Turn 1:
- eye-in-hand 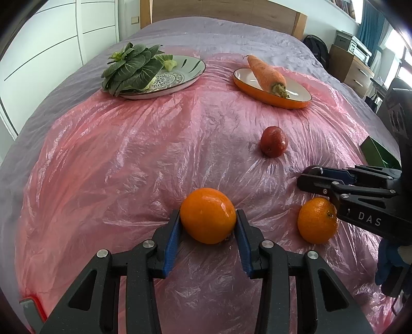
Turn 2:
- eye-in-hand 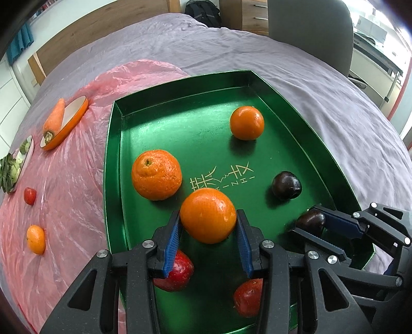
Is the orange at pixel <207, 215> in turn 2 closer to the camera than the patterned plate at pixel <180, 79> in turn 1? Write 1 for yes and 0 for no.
1
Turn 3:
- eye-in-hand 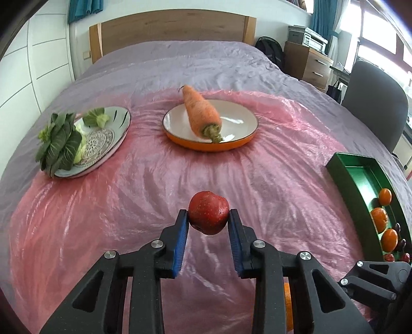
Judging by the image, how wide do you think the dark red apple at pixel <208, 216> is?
3.0cm
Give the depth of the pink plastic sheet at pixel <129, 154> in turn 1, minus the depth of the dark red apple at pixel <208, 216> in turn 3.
3.4cm
